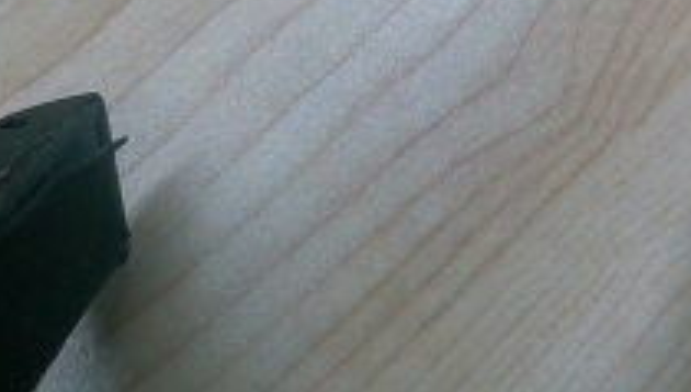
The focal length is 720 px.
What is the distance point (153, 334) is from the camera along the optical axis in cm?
10.0

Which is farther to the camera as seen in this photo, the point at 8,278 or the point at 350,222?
the point at 350,222

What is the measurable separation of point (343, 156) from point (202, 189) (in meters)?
0.02

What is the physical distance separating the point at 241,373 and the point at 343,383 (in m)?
0.01

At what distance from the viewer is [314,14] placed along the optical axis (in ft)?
0.36

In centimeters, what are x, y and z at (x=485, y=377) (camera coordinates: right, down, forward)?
(1.8, 2.3, 9.4)

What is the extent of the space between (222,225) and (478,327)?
3.8cm

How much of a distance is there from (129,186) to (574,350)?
0.215 ft

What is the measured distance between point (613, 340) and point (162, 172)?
0.07 meters

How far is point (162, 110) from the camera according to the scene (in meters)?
0.11

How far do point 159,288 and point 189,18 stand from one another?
0.04 meters

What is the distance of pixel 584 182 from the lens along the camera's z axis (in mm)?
99

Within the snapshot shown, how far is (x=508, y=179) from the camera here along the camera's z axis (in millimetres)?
101

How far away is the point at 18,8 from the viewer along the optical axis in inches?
4.53

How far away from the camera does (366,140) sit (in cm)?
10.4

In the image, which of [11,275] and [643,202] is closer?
[11,275]

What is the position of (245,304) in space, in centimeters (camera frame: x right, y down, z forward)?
(-1.3, 1.4, 10.0)

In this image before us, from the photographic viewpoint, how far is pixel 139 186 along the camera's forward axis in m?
0.10

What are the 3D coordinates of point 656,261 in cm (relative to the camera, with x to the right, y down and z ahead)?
(4.3, 0.9, 9.6)

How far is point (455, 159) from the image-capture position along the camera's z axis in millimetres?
102

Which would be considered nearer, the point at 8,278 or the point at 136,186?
the point at 8,278
